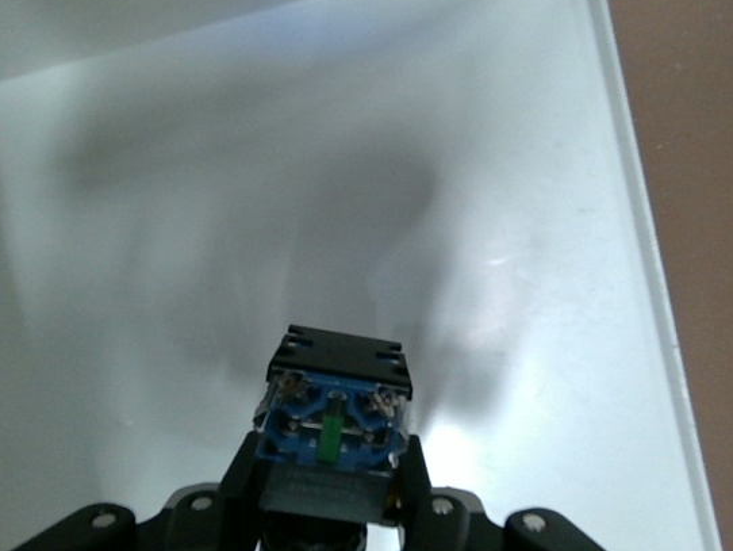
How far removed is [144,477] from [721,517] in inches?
10.92

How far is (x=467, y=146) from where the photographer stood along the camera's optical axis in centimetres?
23.3

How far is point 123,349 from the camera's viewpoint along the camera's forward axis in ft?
0.80

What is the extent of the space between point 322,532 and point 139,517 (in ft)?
0.52

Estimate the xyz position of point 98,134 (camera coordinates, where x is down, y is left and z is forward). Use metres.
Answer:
(-0.064, 0.121, 0.236)

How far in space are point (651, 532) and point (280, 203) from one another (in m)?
0.23

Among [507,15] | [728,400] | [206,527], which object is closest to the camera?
[206,527]

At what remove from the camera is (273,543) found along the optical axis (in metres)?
0.13

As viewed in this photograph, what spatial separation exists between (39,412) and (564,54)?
292 millimetres

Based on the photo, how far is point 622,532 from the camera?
243mm

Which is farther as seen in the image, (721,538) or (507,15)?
(721,538)

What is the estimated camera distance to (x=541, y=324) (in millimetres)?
238

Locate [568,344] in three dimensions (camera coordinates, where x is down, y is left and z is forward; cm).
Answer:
(3.2, -9.3, 23.8)

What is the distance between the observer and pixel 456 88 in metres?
0.23

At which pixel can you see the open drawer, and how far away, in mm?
(572, 152), 233 mm

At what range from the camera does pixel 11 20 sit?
0.20 meters

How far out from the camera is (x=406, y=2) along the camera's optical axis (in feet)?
0.75

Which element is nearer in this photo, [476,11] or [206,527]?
[206,527]

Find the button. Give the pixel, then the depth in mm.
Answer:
(333, 423), 130 mm
